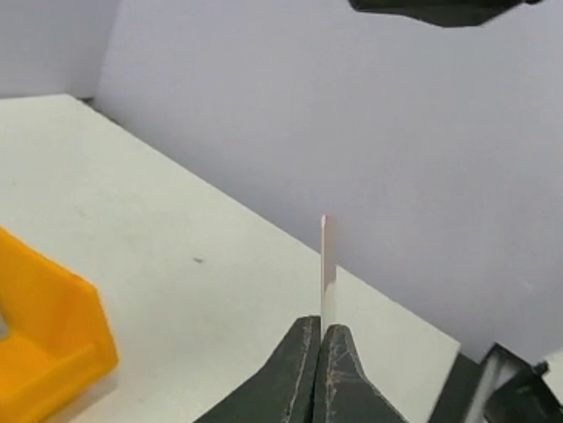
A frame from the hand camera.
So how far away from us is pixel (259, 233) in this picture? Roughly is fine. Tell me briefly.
It's about 83 cm away.
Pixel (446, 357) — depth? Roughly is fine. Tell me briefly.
Depth: 75 cm.
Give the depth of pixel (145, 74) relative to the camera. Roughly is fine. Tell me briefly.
Estimated at 98 cm.
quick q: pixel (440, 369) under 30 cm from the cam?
nope
